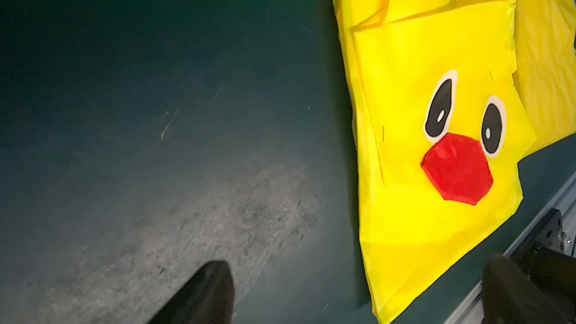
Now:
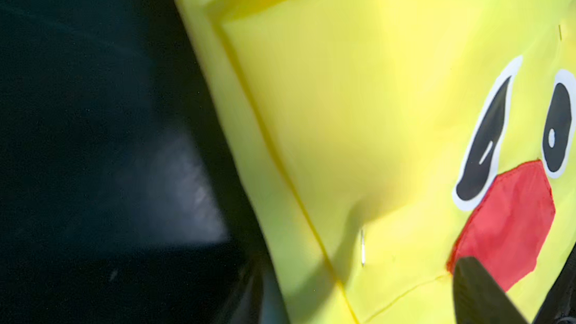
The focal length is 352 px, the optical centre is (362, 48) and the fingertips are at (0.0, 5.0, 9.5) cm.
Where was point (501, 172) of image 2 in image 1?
[450, 132]
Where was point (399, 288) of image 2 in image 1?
[398, 160]
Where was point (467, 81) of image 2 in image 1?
[427, 73]
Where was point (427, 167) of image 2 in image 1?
[408, 106]
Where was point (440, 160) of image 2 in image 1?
[414, 106]
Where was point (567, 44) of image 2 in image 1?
[497, 83]
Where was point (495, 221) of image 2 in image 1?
[447, 156]
